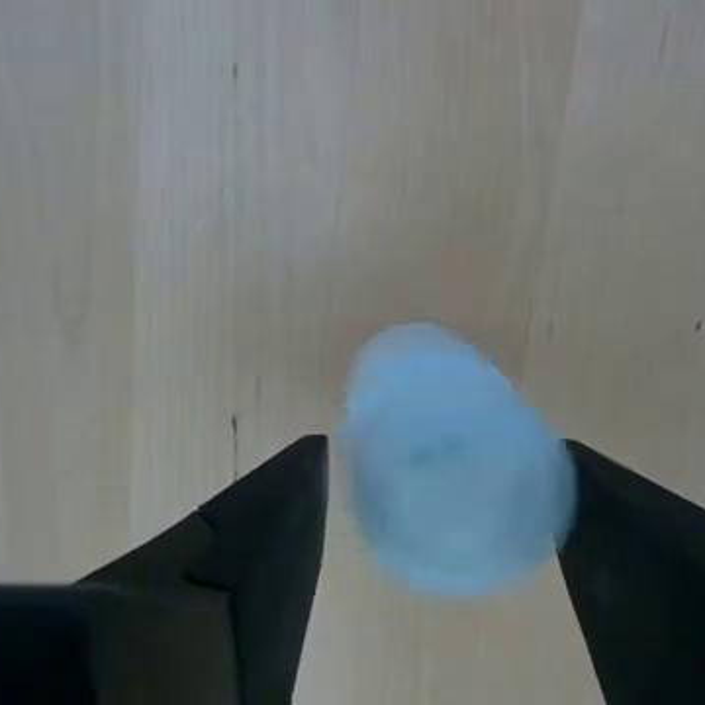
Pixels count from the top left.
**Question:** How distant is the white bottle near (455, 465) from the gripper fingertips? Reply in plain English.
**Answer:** Straight-line range from the fingertips to the white bottle near (455, 465): 7 mm.

